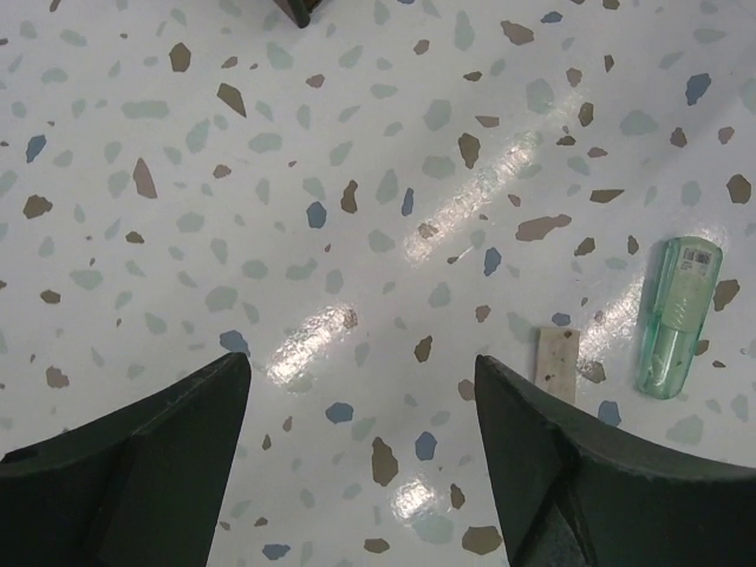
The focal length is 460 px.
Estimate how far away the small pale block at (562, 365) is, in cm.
23.6
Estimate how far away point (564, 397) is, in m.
0.24
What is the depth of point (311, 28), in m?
0.28
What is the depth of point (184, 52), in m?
0.29
